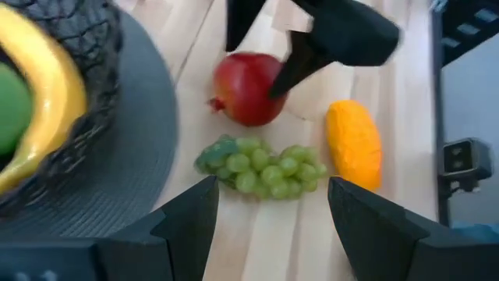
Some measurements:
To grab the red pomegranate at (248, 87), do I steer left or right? left
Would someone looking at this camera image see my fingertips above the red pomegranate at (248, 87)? no
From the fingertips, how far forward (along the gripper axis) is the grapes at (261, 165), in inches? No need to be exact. 5 inches
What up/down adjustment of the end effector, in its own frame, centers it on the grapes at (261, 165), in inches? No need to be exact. down 2 inches
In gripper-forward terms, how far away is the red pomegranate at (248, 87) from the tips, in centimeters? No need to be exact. 15 centimeters
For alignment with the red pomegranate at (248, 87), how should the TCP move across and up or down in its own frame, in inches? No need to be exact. left 1 inch, up 1 inch
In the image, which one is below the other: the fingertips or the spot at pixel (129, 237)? the spot at pixel (129, 237)
